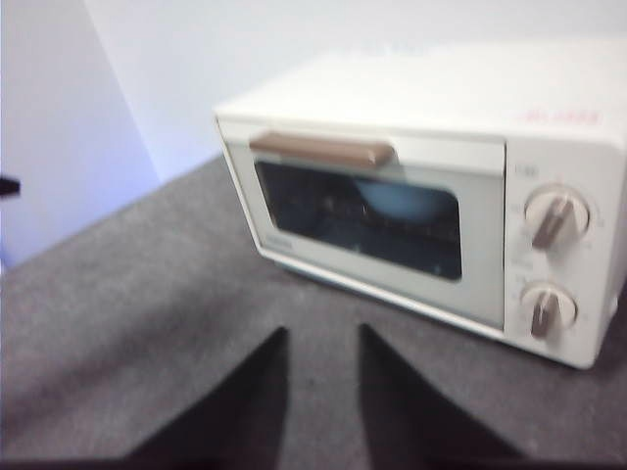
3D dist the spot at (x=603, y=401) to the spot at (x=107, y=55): 113 cm
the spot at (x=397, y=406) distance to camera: 8 cm
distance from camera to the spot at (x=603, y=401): 33 cm
